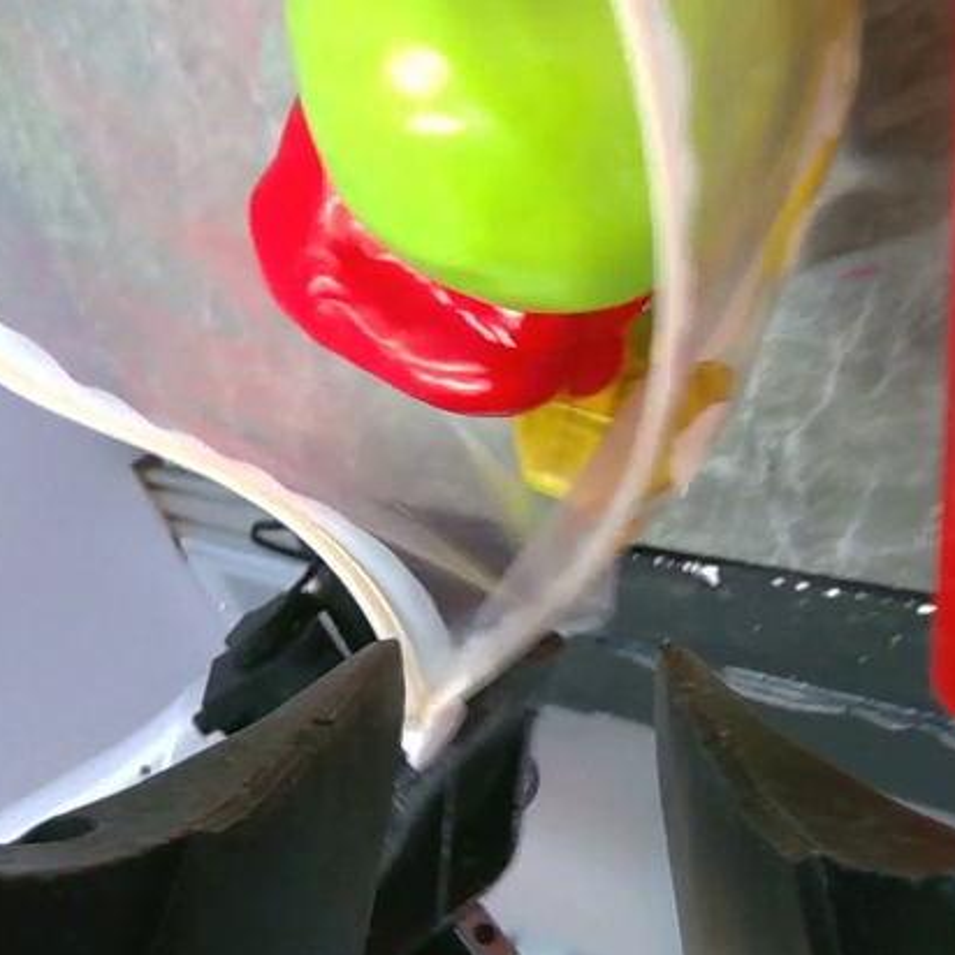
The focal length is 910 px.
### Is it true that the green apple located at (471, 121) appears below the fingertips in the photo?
No

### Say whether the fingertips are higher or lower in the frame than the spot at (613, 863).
Higher

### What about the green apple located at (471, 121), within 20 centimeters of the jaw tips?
Yes

